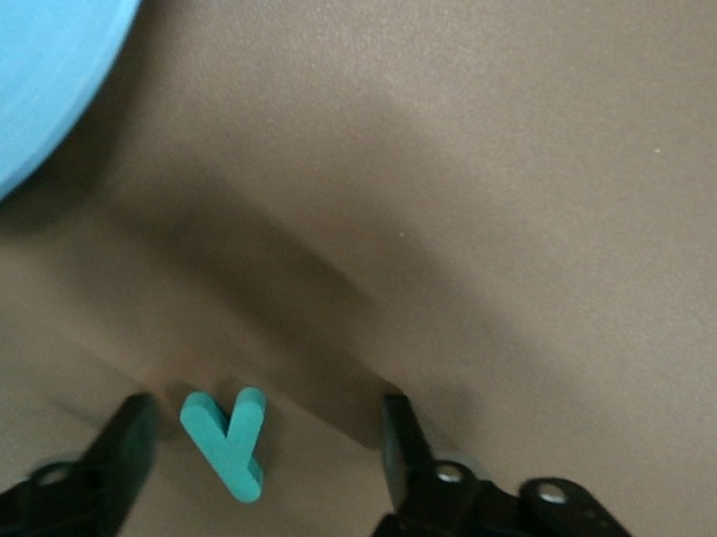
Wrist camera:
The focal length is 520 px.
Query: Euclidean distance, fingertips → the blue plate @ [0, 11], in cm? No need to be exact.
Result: I estimate 13 centimetres.
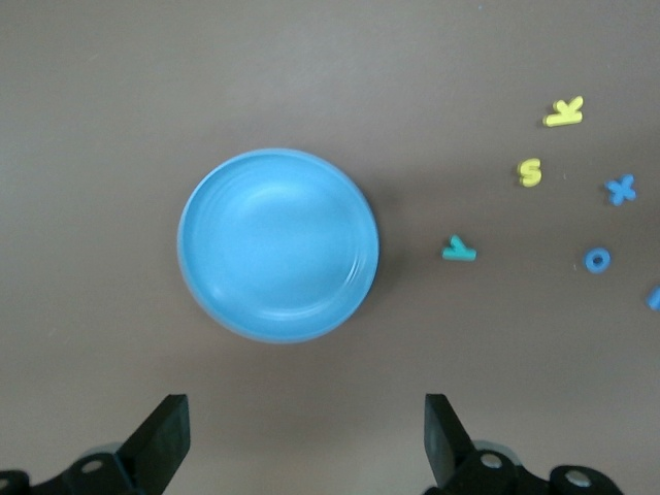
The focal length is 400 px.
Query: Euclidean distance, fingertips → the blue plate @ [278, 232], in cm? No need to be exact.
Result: I estimate 26 centimetres.
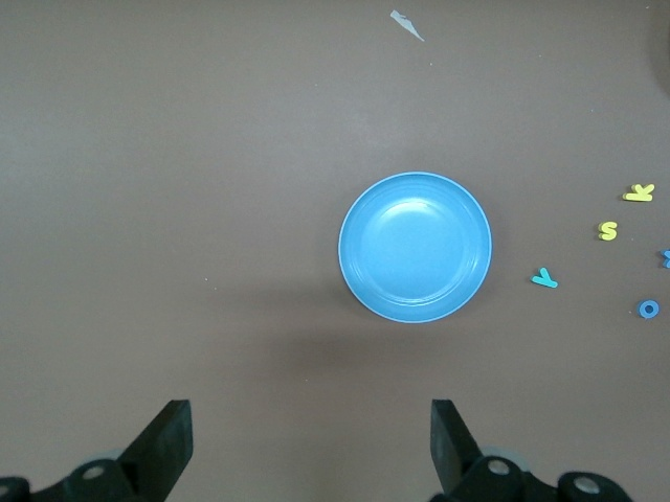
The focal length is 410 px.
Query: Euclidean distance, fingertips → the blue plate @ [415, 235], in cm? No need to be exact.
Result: I estimate 40 centimetres.
